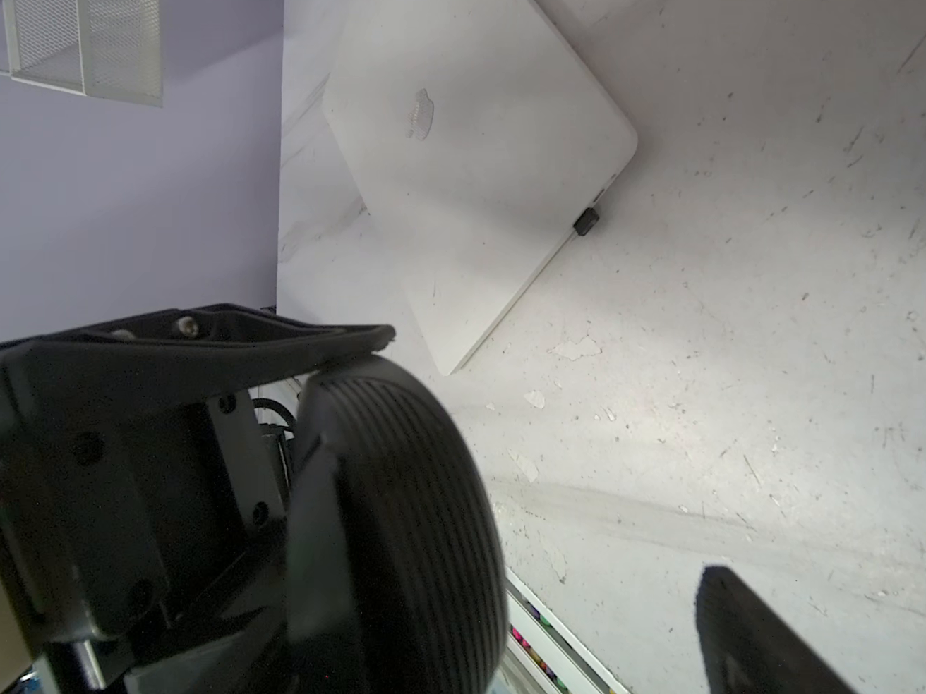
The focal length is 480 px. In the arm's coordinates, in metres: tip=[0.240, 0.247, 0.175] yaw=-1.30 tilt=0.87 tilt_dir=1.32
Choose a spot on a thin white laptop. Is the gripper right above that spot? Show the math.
Thin white laptop: pixel (486, 138)
Going straight down, the gripper lands at: (777, 430)
Gap right in the image ≈ -0.172 m
Gap up in the image ≈ 0.146 m
Image right, in the arm's axes = (cos(yaw), sin(yaw)) = (cos(-1.30), sin(-1.30)) = (0.267, -0.964)
Image up, in the arm's axes = (-sin(yaw), cos(yaw)) = (0.964, 0.267)
Move = gap right × image right + gap up × image up = -0.172 × (0.267, -0.964) + 0.146 × (0.964, 0.267) = (0.095, 0.205) m
Target = tip + move = (0.240, 0.247) + (0.095, 0.205) = (0.335, 0.452) m
Distance to move = √(0.095² + 0.205²) = 0.226 m
Lined up (within 0.02 m)? 0.226 ≥ 0.02, so no
